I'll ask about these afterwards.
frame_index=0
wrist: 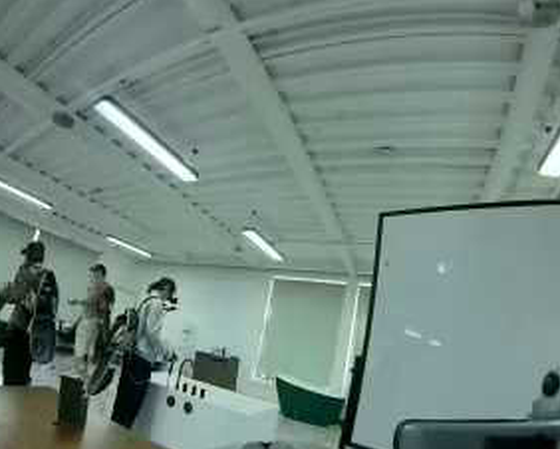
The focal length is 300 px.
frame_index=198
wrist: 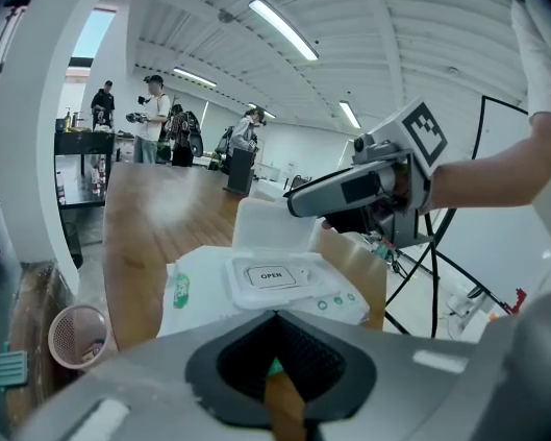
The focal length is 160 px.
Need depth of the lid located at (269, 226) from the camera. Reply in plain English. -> Somewhere near 0.15 meters.
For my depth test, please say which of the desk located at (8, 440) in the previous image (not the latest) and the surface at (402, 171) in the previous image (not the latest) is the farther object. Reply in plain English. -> The farther one is the surface at (402, 171) in the previous image (not the latest).
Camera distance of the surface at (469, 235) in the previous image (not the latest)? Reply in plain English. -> About 0.96 meters.
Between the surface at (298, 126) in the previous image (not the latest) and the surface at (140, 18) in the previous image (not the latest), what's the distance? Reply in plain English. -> approx 1.43 meters
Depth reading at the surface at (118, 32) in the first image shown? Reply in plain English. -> 1.85 meters or so.
